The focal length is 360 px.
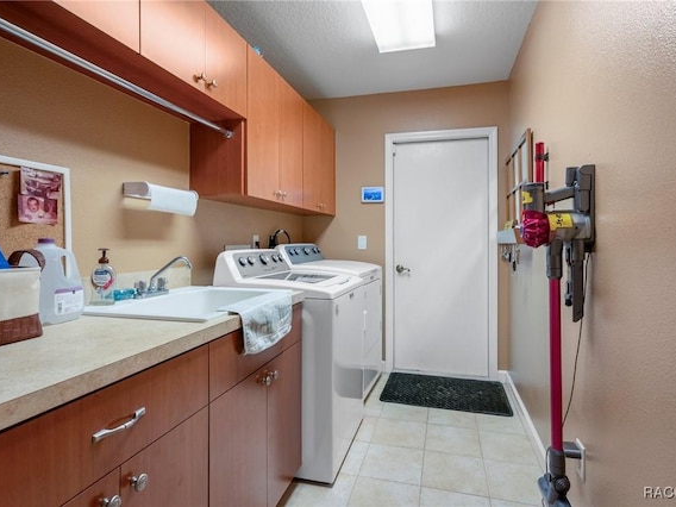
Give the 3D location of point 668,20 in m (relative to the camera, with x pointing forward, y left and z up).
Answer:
(0.78, -0.74, 0.52)

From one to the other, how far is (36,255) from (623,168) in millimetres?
1659

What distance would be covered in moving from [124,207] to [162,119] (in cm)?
47

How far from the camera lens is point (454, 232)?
295 centimetres

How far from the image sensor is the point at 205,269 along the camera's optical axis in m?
2.01

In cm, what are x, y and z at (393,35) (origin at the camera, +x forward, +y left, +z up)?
(212, -33, 129)

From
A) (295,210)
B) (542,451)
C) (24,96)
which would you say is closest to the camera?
(24,96)

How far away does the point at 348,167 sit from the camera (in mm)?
3153

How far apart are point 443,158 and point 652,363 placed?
239 cm

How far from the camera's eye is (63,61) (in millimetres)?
1225

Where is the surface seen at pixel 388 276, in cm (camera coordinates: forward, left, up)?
(307, -44, -20)

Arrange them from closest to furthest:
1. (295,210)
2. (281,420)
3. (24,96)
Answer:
(24,96) < (281,420) < (295,210)

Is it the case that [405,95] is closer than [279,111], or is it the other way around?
[279,111]

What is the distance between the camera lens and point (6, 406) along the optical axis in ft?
1.82

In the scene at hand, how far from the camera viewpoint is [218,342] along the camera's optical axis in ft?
3.52

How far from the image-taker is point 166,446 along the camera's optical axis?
2.90 ft

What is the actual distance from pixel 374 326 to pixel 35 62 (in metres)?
2.23

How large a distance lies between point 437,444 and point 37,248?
2.03m

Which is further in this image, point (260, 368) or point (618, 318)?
point (260, 368)

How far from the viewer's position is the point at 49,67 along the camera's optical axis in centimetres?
123

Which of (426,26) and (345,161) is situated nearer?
(426,26)

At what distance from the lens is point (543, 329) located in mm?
1757

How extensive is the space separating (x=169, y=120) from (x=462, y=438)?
2.30 meters
